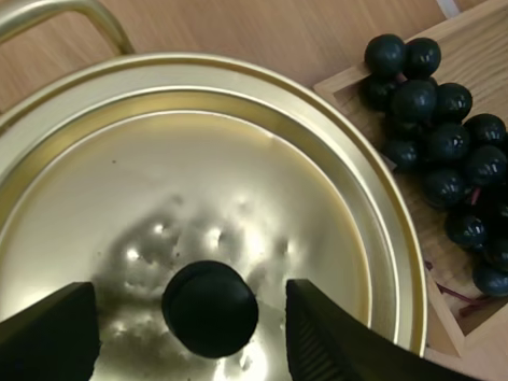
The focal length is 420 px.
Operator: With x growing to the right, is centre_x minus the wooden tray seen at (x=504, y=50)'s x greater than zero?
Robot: no
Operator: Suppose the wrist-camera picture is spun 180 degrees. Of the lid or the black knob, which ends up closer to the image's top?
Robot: the black knob
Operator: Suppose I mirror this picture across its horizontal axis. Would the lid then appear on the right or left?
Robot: left
